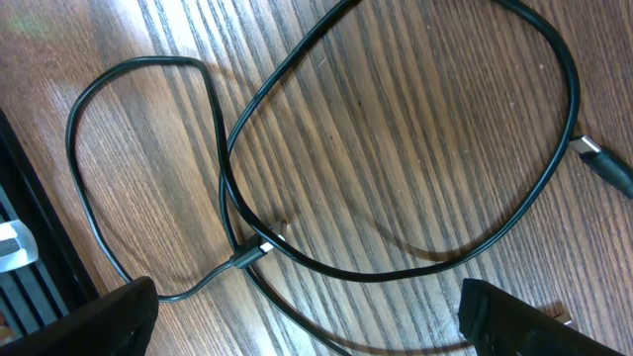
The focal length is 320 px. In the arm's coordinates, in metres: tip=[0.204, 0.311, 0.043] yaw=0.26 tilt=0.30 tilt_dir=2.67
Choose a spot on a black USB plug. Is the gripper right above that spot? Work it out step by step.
Black USB plug: at (605, 163)
Spot straight below the gripper: (341, 226)
Offset right in the picture ≈ 0.094 m
Offset up in the picture ≈ 0.035 m
Picture right, in the arm's axes = (cos(yaw), sin(yaw)) = (cos(0.26), sin(0.26)) = (0.966, 0.257)
Picture up, in the arm's axes = (-sin(yaw), cos(yaw)) = (-0.257, 0.966)
Move = offset right × picture right + offset up × picture up = 0.094 × (0.966, 0.257) + 0.035 × (-0.257, 0.966) = (0.082, 0.058) m
Target = tip + move = (0.204, 0.311) + (0.082, 0.058) = (0.286, 0.369) m
Distance to move = √(0.082² + 0.058²) = 0.100 m
Lined up (within 0.02 m)? 0.100 ≥ 0.02, so no
